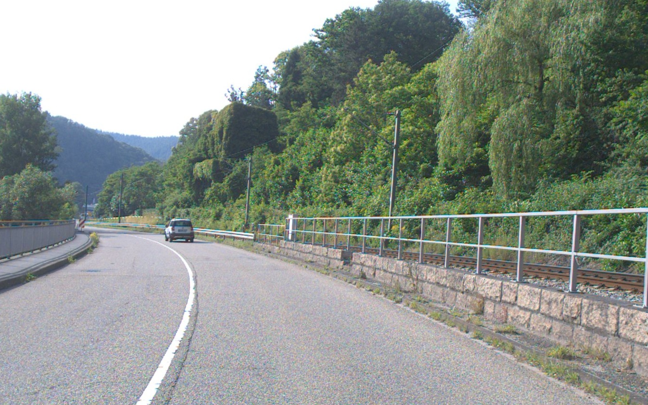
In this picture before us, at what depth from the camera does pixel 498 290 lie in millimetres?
12396

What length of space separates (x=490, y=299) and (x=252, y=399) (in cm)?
685

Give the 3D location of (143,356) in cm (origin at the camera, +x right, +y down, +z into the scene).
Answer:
(-215, 175, 915)

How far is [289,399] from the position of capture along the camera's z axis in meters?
6.92

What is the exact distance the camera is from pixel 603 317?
8.96m

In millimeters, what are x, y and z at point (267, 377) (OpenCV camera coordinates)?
(-572, 1693, 7799)

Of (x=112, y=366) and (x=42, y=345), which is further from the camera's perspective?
(x=42, y=345)

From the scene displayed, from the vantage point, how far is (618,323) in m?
8.58

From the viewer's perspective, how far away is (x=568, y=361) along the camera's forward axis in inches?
325

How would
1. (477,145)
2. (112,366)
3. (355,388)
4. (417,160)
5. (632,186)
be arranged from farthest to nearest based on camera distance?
(417,160) → (477,145) → (632,186) → (112,366) → (355,388)

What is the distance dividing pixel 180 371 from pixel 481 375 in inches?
125

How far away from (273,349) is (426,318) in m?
4.10

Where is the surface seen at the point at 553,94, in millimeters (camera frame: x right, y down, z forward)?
(10368, -4657, 35245)

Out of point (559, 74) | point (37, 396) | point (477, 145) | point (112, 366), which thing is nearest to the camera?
point (37, 396)

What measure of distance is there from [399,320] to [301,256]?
20.3 metres

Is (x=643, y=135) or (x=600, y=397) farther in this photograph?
(x=643, y=135)

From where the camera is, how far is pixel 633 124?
27475 millimetres

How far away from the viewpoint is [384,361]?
895 centimetres

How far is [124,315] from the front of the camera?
13.2 metres

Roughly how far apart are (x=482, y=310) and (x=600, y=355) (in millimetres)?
4299

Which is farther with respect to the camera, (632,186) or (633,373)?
(632,186)

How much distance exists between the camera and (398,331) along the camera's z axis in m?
11.4

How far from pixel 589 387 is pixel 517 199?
28665mm
